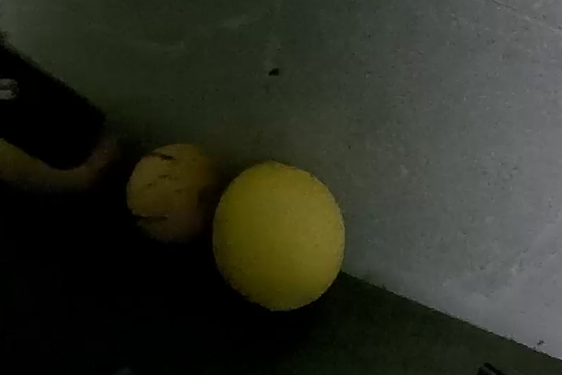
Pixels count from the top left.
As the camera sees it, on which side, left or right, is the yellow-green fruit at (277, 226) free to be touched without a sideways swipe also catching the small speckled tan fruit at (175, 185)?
Right
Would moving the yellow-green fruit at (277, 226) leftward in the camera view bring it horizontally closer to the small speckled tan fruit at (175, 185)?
Yes
